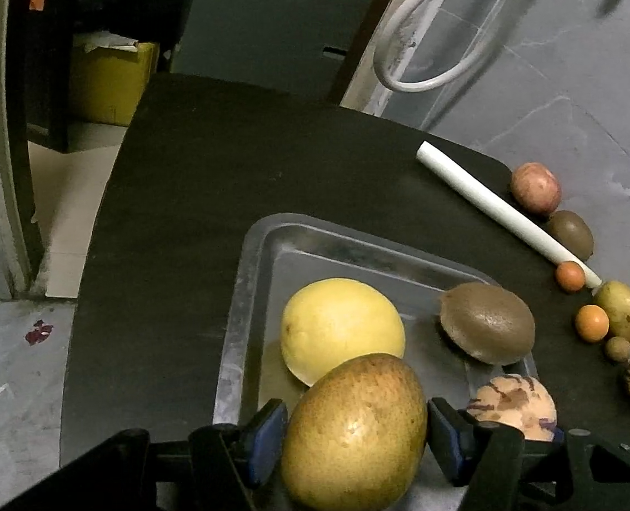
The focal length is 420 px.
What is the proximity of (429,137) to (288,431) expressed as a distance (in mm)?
437

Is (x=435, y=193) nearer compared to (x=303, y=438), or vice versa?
(x=303, y=438)

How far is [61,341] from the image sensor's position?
2.930 ft

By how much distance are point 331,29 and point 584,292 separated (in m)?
0.89

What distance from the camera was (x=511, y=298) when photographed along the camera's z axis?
0.803 feet

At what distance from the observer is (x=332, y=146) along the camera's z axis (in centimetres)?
38.3

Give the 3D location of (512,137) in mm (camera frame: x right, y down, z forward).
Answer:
(287, -185, 548)

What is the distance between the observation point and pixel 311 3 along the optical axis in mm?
893

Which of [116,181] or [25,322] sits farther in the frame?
[25,322]

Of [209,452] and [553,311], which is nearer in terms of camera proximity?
[209,452]

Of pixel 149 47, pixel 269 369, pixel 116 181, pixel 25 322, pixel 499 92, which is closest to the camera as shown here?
pixel 269 369

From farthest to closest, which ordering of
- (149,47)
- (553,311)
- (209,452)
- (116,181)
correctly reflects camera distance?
(149,47), (553,311), (116,181), (209,452)

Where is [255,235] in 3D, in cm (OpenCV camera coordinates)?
(-3.6, -1.2, 24.9)

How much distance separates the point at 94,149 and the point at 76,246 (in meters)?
0.49

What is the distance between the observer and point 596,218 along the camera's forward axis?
404 millimetres

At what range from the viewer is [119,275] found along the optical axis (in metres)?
0.22

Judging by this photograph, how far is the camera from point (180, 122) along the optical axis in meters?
0.33

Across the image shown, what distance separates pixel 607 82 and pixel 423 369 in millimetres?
445

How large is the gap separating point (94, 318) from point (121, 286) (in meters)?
0.03

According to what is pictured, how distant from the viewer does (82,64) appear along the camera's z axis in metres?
1.24

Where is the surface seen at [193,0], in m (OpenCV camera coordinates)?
(-0.310, -0.634, 0.842)

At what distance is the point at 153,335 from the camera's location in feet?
0.65

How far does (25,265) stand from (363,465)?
3.584 ft
